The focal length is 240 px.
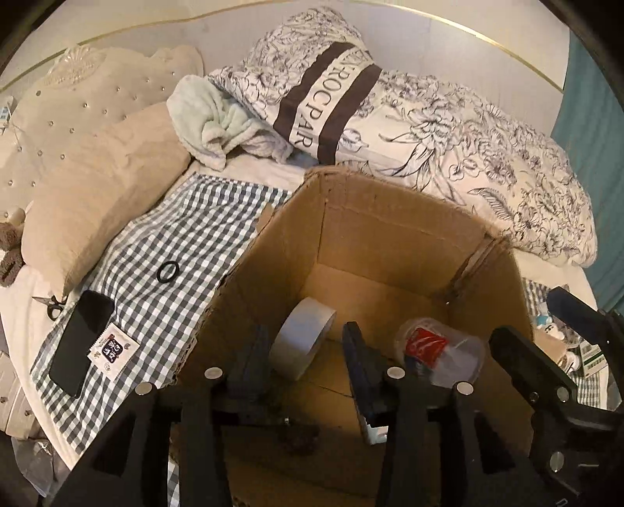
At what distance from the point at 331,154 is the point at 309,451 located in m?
0.452

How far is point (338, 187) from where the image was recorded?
0.793 feet

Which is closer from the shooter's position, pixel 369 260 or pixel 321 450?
pixel 321 450

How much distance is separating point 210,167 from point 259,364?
547 millimetres

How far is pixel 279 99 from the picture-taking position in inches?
14.72

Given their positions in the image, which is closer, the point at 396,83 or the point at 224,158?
the point at 396,83

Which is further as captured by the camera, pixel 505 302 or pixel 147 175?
pixel 147 175

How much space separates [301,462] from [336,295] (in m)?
0.207

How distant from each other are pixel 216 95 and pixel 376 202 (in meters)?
0.514

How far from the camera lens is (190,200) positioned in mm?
416

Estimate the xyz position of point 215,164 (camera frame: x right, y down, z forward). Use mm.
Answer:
(-205, -242, 503)

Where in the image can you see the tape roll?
[304, 343]

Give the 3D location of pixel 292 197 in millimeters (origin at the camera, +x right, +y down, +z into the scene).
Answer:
(-9, -59, 197)

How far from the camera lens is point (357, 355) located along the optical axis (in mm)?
87

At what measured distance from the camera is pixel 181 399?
0.064m

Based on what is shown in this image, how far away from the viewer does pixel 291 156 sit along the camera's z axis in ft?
1.750

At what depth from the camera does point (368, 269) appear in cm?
31.1

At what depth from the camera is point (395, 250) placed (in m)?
0.272
